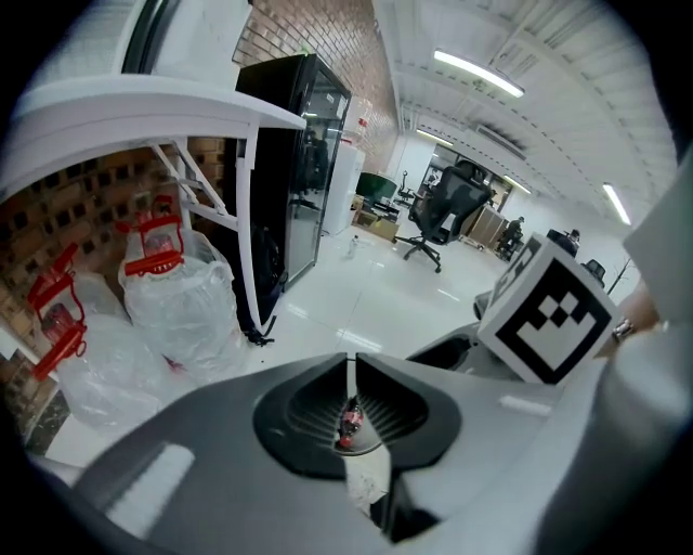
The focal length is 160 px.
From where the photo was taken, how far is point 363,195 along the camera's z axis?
8.148ft

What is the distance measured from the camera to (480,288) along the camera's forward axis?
173.7 centimetres

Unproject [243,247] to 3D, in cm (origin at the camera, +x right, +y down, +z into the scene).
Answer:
(-29.0, -7.6, 38.7)

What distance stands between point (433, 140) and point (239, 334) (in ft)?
19.98

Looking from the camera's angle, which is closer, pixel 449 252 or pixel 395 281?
pixel 395 281

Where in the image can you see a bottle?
(350, 417)

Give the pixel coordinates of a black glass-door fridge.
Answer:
[289,163]

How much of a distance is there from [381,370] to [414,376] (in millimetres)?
18

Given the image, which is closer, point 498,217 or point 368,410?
point 368,410

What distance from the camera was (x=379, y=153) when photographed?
3.05 m

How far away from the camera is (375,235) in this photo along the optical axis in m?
2.00

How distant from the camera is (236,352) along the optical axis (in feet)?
1.40

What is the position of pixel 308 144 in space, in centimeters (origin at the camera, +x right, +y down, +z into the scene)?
(-16.8, -50.3, 51.8)

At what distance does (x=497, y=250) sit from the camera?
364.0 cm

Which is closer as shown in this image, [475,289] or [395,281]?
[395,281]

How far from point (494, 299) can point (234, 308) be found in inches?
20.20

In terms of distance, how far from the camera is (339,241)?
61.99 inches

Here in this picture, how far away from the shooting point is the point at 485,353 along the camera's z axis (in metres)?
0.10

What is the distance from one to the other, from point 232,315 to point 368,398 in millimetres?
426
